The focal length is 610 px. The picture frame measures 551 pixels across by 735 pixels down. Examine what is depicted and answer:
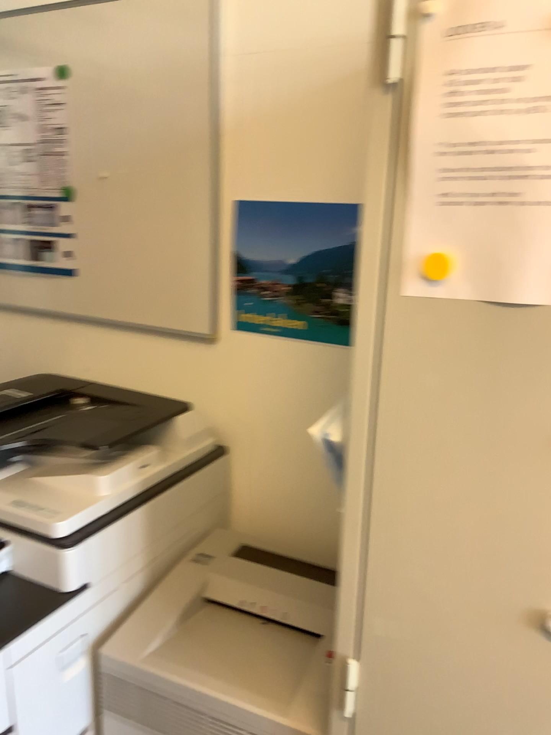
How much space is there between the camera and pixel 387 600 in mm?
775

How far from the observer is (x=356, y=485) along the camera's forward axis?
76 cm

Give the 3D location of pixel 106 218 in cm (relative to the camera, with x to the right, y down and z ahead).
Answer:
(-42, -35, 152)

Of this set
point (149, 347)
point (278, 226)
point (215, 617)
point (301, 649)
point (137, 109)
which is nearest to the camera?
point (301, 649)

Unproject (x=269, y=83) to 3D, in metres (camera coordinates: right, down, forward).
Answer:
(-0.01, -0.57, 1.25)

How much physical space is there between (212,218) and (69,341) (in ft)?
1.97

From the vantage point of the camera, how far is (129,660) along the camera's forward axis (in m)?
1.04

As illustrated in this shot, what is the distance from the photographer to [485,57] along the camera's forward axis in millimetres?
598

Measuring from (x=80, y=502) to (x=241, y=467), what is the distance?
464 millimetres

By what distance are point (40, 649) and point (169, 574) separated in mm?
292

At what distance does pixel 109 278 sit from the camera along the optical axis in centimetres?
156

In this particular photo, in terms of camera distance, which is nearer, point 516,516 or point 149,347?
point 516,516

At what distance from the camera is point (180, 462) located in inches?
50.2

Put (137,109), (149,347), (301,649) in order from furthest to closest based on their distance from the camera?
(149,347) > (137,109) > (301,649)

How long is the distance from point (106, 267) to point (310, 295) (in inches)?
22.4

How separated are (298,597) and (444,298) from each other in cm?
68

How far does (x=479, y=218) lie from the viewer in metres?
0.63

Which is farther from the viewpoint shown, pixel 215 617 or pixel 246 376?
pixel 246 376

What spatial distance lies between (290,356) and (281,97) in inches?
21.3

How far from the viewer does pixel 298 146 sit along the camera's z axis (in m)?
1.26

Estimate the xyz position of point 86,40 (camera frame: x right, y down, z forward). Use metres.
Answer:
(-0.44, -0.75, 1.44)

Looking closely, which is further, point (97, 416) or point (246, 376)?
point (246, 376)

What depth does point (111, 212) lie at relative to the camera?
151 cm
